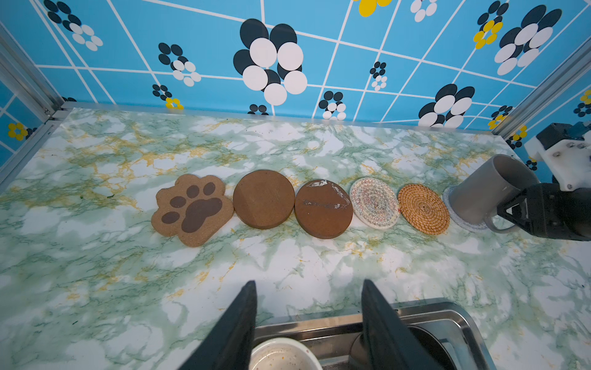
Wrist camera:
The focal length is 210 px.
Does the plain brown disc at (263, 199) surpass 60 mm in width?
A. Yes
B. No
A
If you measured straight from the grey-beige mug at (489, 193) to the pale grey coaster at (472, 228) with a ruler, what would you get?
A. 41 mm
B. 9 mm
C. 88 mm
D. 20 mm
C
